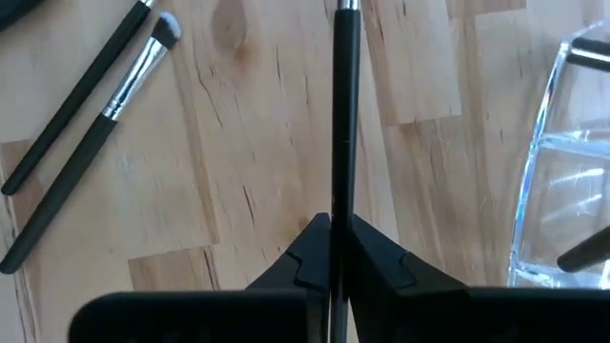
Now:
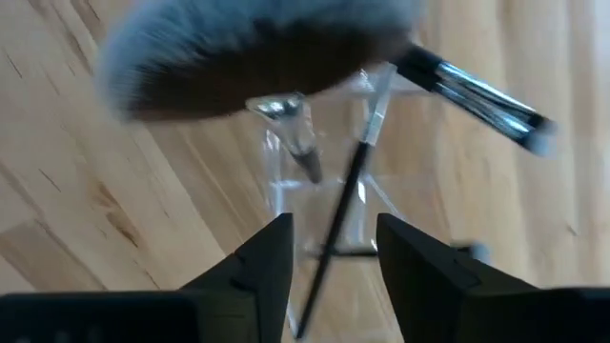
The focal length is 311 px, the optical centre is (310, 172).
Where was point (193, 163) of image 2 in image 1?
[422, 217]
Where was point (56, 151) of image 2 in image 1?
[273, 165]
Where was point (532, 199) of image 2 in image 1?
out of view
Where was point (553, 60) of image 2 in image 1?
out of view
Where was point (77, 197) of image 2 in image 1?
[268, 230]
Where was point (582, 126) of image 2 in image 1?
out of view
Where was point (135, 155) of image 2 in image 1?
[360, 192]
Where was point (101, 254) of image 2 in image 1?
hidden
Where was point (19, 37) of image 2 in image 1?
[298, 39]
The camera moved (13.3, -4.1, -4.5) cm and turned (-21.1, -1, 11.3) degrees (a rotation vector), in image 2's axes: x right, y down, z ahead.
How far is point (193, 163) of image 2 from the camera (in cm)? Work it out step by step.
Same point in image 1: (422, 217)
Lens distortion: small
Without the rotation = (422, 217) rotated by (21.1, 1, -11.3) degrees = (427, 77)
Parallax in x = 427 - 193 = 234 px
Pixels from centre = 427 - 310 = 117 px
Depth = (focal length · move right - pixels from centre · move ahead) / parallax = (311 · 13.3 - 117 · (-4.5)) / 234 = (4136.3 - (-526.5)) / 234 = 4662.8 / 234 = 19.9 cm
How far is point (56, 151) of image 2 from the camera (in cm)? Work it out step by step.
Same point in image 1: (273, 165)
Lens distortion: small
Without the rotation = (273, 165) rotated by (21.1, 1, -11.3) degrees = (263, 53)
Parallax in x = 263 - 56 = 207 px
Pixels from centre = 263 - 310 = -47 px
Depth = (focal length · move right - pixels from centre · move ahead) / parallax = (311 · 13.3 - (-47) · (-4.5)) / 207 = (4136.3 - 211.5) / 207 = 3924.8 / 207 = 19.0 cm
